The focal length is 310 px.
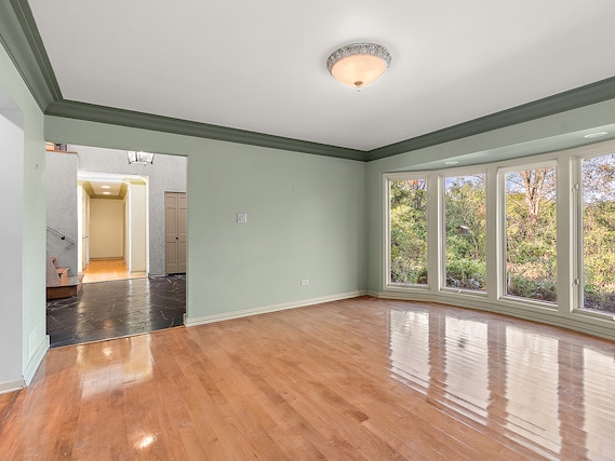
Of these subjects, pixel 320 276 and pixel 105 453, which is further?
pixel 320 276

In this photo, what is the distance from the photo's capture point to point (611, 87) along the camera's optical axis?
287 cm

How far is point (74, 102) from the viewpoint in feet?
11.2

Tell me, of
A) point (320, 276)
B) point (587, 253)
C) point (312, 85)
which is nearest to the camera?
point (312, 85)

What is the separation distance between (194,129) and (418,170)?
11.8 feet

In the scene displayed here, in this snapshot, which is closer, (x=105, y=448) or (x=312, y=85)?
(x=105, y=448)

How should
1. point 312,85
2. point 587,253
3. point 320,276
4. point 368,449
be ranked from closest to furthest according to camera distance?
point 368,449, point 312,85, point 587,253, point 320,276

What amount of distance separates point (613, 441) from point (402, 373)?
1.34 metres

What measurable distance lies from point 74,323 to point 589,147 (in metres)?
6.87

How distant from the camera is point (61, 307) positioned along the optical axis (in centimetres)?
507

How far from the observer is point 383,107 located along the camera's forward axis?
3549mm

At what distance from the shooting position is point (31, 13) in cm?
202

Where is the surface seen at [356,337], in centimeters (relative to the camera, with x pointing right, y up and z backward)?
(57, -124, -363)

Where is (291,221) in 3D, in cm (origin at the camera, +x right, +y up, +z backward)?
(-26, 14, -502)

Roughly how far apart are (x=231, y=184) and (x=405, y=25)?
303cm

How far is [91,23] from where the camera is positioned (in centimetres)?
211

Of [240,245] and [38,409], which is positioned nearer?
[38,409]

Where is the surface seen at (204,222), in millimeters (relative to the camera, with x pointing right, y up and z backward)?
(-1378, 102, -4248)

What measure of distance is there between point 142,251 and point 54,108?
244 inches

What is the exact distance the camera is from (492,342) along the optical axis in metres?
3.40

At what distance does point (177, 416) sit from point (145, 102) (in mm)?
3070

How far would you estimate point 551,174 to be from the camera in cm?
408

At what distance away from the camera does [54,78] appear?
2860 mm
